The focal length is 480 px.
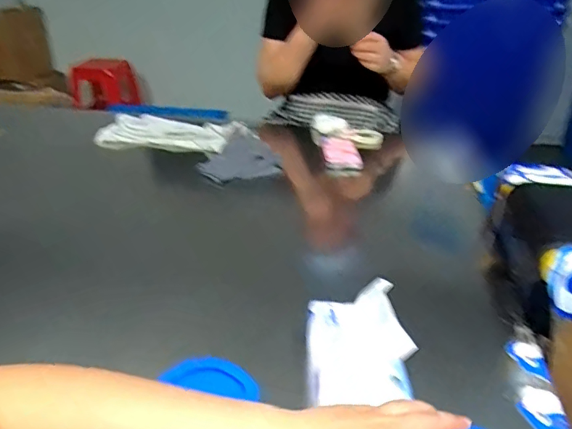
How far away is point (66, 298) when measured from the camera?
1.536m

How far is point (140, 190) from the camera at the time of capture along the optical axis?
4.264 ft

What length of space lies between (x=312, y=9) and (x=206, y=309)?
1008 millimetres

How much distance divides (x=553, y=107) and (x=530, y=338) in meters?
2.344

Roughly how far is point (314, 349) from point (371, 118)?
92.6cm

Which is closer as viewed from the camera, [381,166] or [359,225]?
[381,166]

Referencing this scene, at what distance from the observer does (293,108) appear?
4.384ft

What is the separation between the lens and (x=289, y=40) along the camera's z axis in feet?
3.879

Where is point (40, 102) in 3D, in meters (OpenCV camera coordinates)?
(-0.872, -0.399, 1.689)

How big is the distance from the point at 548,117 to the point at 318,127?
76.58 inches

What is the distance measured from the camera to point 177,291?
1586mm

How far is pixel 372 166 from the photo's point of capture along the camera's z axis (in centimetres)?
132.9

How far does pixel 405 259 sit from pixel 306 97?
69.49 inches

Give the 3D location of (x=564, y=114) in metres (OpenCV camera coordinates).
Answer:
(1.480, -0.528, 2.525)

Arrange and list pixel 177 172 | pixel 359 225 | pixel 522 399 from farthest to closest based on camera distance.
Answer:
pixel 359 225 > pixel 177 172 > pixel 522 399

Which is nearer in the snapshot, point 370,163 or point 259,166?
point 259,166

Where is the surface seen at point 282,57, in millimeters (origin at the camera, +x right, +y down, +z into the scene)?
(-9, -408, 1234)

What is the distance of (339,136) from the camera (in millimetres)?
1112

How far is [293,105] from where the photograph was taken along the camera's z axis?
1344 millimetres

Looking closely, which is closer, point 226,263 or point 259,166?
point 259,166

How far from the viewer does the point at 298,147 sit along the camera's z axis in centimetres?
136.3

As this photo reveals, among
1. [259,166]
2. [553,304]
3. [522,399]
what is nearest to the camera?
[522,399]

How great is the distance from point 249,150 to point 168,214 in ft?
1.642
